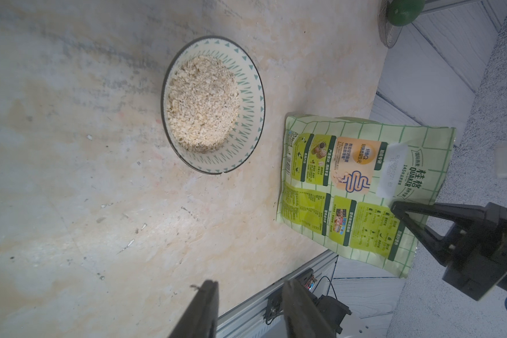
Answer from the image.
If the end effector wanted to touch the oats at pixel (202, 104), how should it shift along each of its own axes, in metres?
Left by 0.040 m; up by 0.062 m; forward by 0.128 m
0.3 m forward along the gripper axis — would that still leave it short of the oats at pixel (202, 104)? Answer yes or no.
No
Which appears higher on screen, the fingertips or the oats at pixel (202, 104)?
The oats at pixel (202, 104)
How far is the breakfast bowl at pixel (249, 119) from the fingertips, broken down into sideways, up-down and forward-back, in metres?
Right by 0.006 m; up by 0.041 m; forward by 0.168 m
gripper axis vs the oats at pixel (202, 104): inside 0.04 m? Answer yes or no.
No
